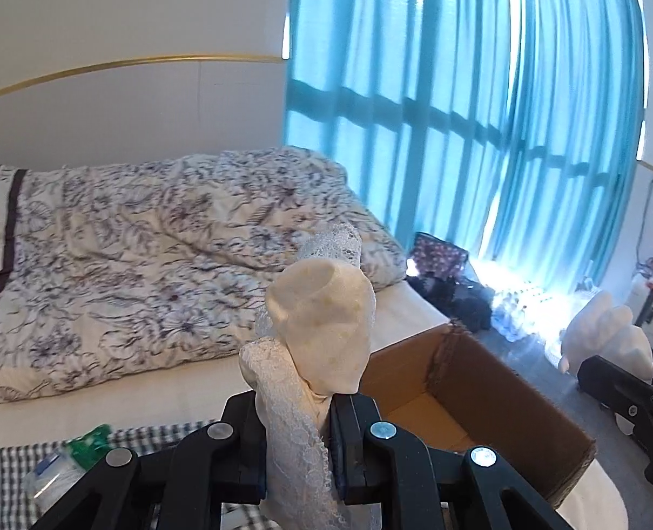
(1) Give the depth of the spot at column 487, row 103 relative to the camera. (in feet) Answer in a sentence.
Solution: It's 5.5 feet away.
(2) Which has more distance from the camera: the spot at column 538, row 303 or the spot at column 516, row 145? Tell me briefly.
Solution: Looks like the spot at column 516, row 145.
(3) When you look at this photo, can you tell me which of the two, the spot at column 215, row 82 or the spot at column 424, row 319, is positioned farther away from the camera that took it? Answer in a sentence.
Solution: The spot at column 215, row 82 is farther.
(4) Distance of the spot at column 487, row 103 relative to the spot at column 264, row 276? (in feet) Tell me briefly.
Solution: Around 6.1 feet.
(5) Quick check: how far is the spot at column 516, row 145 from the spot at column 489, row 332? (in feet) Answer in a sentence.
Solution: They're about 4.1 feet apart.
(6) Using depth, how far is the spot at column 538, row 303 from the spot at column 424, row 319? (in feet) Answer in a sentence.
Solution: I get 4.3 feet.
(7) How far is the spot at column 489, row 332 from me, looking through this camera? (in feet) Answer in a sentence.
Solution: I'd estimate 5.4 feet.
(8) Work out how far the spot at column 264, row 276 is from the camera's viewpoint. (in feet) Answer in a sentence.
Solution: It's about 2.0 feet away.
